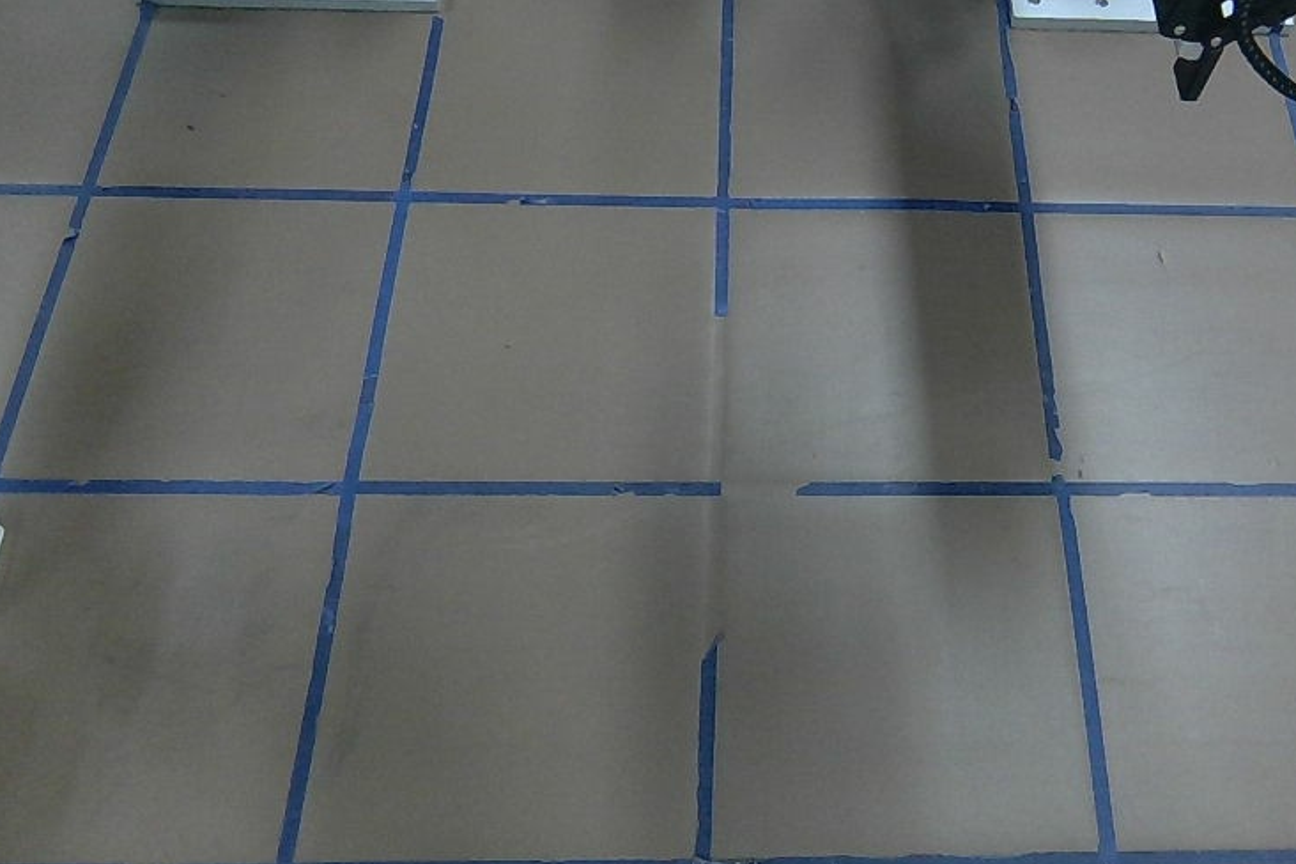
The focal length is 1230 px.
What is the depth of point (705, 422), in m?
0.874
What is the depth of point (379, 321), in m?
0.906
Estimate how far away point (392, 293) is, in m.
0.916
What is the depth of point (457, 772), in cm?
75.4
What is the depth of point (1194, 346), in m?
0.926
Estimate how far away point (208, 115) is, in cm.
99.0
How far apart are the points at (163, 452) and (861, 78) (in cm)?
59.8
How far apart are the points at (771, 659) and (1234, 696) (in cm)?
30.2
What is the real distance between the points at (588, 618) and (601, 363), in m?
0.187
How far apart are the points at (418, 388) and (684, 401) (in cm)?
18.9
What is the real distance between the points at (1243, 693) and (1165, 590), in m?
0.079
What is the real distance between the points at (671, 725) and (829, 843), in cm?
12.0
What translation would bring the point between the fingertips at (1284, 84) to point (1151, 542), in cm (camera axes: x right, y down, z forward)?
1.4, 26.5, 27.9
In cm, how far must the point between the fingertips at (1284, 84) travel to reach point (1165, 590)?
39.5
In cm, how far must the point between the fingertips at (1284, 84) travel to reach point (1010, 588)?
40.0
